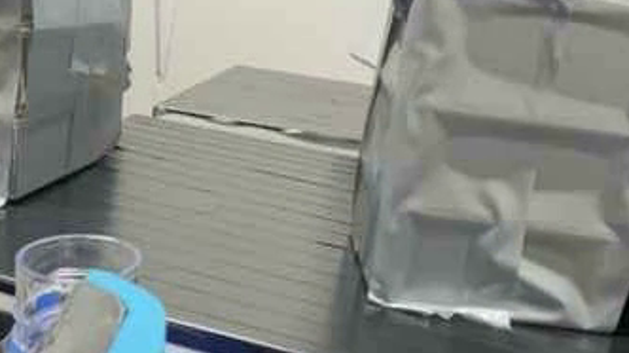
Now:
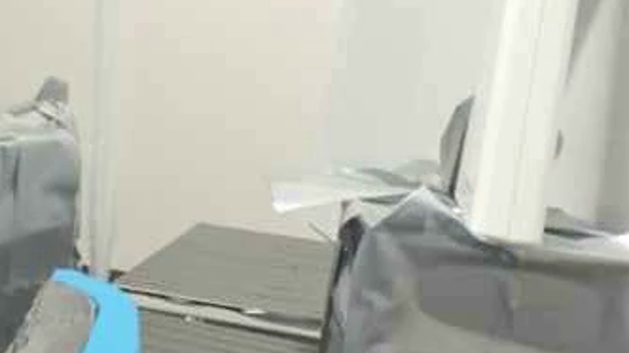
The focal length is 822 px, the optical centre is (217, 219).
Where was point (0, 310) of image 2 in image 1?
[64, 88]
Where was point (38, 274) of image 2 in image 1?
[97, 62]
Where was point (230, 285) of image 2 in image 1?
[273, 111]
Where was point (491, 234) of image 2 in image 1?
out of view
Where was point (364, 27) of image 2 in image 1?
out of view
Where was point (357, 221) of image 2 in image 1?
out of view
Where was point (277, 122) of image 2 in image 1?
out of view
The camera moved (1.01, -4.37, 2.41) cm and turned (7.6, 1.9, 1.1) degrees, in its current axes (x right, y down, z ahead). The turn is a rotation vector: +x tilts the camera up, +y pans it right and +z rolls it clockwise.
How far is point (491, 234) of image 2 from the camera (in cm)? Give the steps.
Match in image 1: out of view, so can't triangulate
Depth by eye: about 24.0 cm
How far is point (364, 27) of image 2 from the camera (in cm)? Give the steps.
Match in image 1: out of view, so can't triangulate
Depth by eye: about 52.0 cm
